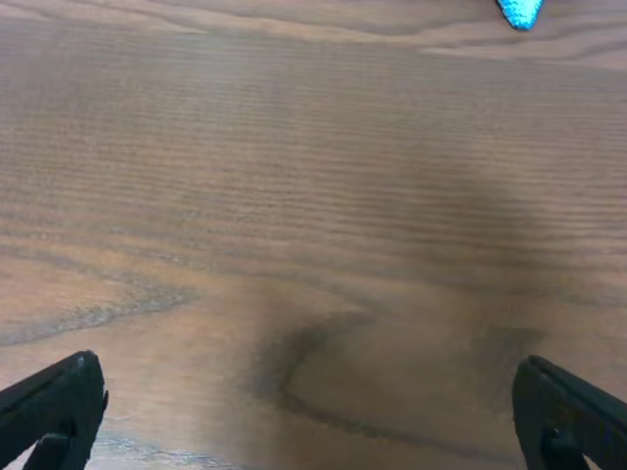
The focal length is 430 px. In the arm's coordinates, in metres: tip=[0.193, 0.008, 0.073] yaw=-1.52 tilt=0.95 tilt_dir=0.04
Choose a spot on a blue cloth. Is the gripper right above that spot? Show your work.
Blue cloth: at (523, 21)
Where the gripper would land: (299, 426)
Offset right in the picture ≈ 0.147 m
Offset up in the picture ≈ 0.248 m
Picture right, in the arm's axes = (cos(yaw), sin(yaw)) = (cos(-1.52), sin(-1.52)) = (0.051, -0.999)
Picture up, in the arm's axes = (-sin(yaw), cos(yaw)) = (0.999, 0.051)
Move = offset right * picture right + offset up * picture up = 0.147 * (0.051, -0.999) + 0.248 * (0.999, 0.051) = (0.255, -0.134) m
Goal = tip + move = (0.193, 0.008) + (0.255, -0.134) = (0.448, -0.126) m
Distance to move = sqrt(0.255^2 + (-0.134)^2) = 0.288 m
Lined up (within 0.02 m)? 0.288 >= 0.02, so no
